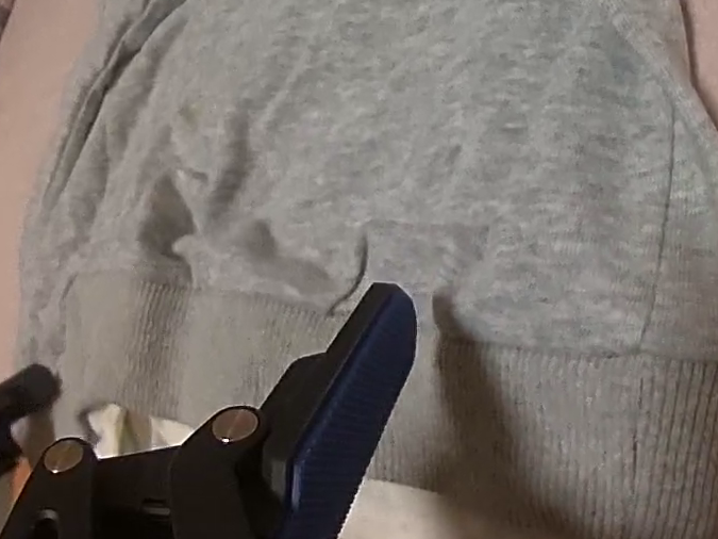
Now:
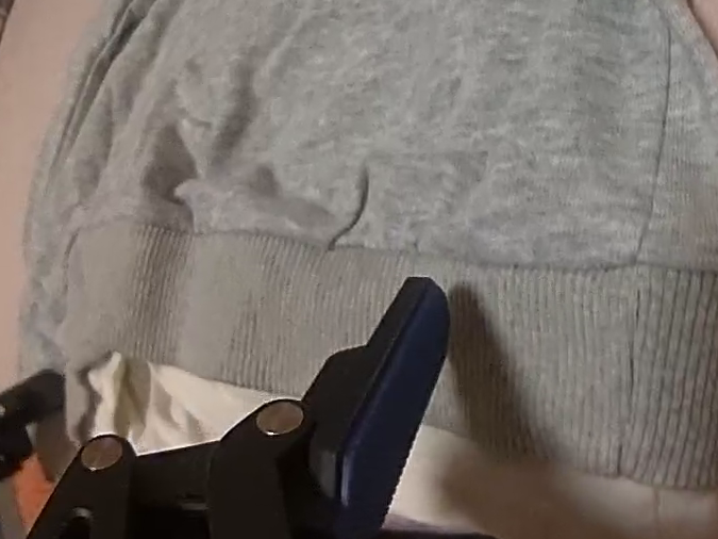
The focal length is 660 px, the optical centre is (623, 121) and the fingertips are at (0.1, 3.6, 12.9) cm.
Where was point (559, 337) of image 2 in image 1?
[562, 421]
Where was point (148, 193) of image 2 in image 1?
[145, 248]
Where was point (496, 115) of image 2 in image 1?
[496, 187]
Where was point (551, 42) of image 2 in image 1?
[552, 117]
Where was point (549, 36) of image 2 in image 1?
[550, 110]
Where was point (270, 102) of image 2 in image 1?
[266, 156]
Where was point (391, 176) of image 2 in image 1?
[392, 247]
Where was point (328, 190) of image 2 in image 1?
[326, 251]
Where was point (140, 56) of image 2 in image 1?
[134, 92]
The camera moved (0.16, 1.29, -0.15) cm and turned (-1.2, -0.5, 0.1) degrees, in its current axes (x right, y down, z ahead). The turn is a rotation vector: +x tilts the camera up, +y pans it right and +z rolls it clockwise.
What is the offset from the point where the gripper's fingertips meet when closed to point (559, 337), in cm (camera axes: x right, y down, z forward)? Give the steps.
Same point in image 1: (562, 421)
Lens distortion: too large to triangulate
Depth ≈ 11.2 cm
Right of the camera = (x - centre x) · depth / focal length = (559 - 623) · 11.2 / 660 = -1.1 cm
Down from the camera = (y - centre y) · depth / focal length = (337 - 121) · 11.2 / 660 = 3.7 cm
From the fingertips = (right, down, depth) - fingertips = (-1.1, 3.7, 11.2) - (0.1, 3.6, 12.9) = (-1.2, 0.1, -1.7) cm
Is that point where the fingertips would close? yes
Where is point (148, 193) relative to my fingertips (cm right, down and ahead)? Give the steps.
Same point in image 1: (145, 248)
Lens distortion: too large to triangulate
Depth ≈ 15.9 cm
Right of the camera ≈ -14.2 cm
Down from the camera ≈ 2.2 cm
From the fingertips = (right, down, depth) - fingertips = (-14.2, 2.2, 15.9) - (0.1, 3.6, 12.9) = (-14.3, -1.4, 3.0) cm
Is that point where the fingertips would close? no
